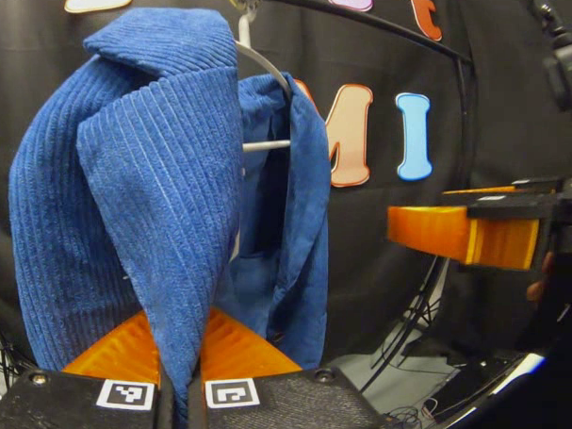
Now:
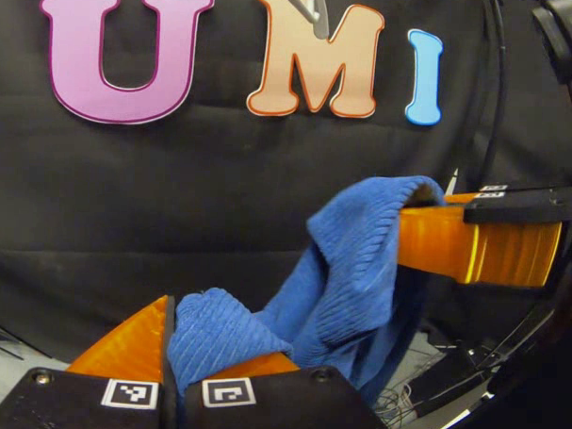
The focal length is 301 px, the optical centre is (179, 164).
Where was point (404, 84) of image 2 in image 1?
[395, 146]
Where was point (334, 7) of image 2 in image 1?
[327, 89]
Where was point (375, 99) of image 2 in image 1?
[368, 167]
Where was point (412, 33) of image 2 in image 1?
[399, 98]
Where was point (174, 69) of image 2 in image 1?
hidden
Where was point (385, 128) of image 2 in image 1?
[380, 189]
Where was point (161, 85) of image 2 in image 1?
hidden
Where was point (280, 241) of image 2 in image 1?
hidden
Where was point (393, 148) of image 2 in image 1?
[388, 204]
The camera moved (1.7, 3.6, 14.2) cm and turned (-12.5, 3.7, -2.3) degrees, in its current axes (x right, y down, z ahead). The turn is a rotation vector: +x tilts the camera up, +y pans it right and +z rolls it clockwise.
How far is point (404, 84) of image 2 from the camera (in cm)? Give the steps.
Match in image 1: (395, 146)
Lens distortion: too large to triangulate
Depth by eye ≈ 54.8 cm
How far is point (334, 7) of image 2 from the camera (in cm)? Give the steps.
Match in image 1: (327, 89)
Lens distortion: too large to triangulate
Depth by eye ≈ 48.7 cm
